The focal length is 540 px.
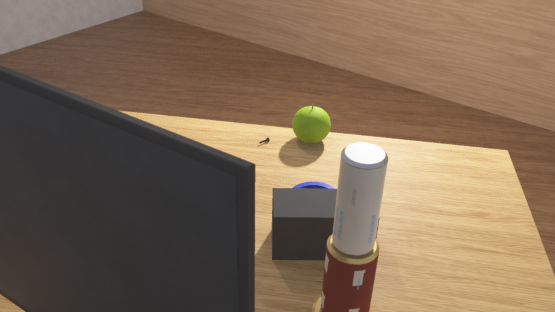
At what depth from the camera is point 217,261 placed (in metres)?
0.395

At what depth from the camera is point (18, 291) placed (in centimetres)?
65.2

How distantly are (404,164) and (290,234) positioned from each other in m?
0.385

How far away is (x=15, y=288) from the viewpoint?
2.144 ft

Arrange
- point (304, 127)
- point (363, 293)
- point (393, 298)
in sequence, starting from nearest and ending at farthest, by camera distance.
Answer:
point (363, 293) < point (393, 298) < point (304, 127)

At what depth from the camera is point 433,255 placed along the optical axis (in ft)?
2.933

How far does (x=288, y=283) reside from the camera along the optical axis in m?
0.833

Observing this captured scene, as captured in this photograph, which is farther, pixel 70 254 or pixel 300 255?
pixel 300 255

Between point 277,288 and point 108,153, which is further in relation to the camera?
point 277,288

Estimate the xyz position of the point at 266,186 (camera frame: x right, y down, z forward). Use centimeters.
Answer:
(-2.1, 5.9, 104.7)

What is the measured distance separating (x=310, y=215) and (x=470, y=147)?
527 mm

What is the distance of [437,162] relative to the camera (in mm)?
1136

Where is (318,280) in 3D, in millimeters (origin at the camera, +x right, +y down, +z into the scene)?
(63, 193, 841)

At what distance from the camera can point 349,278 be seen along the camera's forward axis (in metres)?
0.669

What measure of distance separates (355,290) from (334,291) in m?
0.028

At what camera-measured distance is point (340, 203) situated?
631 millimetres

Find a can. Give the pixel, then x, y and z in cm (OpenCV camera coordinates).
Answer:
(348, 280), at (8.8, 15.3, 67.0)

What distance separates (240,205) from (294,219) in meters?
0.484
